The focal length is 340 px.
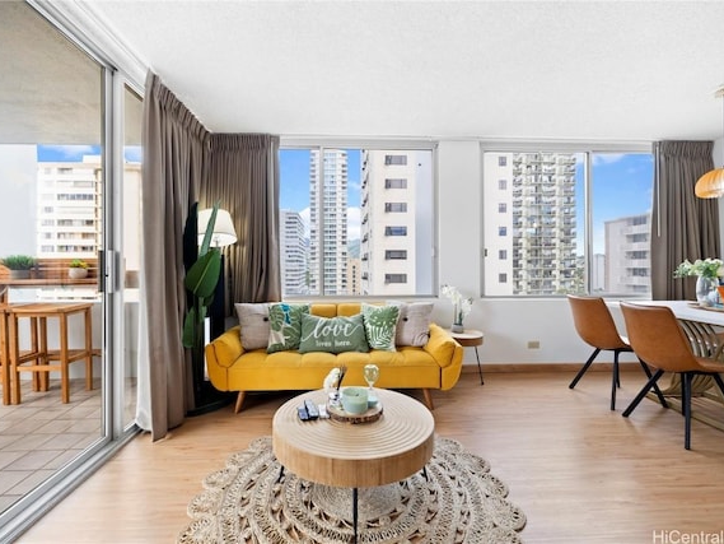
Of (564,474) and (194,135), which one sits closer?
(564,474)

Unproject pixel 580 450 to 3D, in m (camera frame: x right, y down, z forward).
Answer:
(1.40, 1.15, 2.21)

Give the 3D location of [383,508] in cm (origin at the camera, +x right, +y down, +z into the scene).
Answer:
(10, 115, 163)

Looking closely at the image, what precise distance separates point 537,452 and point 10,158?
3.47 metres

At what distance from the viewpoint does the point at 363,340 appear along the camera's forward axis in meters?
2.95

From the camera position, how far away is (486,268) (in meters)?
3.91

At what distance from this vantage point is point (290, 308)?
3045 mm

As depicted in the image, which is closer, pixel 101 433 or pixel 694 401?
pixel 101 433

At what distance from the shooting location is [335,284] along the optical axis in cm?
376

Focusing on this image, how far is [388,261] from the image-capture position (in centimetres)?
383

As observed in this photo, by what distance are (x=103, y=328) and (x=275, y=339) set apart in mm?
1222

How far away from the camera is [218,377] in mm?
2610

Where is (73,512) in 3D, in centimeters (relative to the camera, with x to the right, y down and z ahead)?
(-142, 118, 159)

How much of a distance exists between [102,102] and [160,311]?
142 centimetres

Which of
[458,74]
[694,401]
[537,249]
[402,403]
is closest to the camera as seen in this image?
[402,403]

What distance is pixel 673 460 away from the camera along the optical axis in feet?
6.94

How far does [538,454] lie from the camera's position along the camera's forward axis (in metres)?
2.17

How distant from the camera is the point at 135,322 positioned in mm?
2395

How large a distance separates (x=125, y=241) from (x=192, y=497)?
5.47 feet

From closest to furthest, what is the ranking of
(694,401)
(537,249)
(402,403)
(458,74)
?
(402,403)
(458,74)
(694,401)
(537,249)

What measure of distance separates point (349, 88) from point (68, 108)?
190cm

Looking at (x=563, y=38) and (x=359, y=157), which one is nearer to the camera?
(x=563, y=38)

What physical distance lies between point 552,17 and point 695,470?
8.91 ft
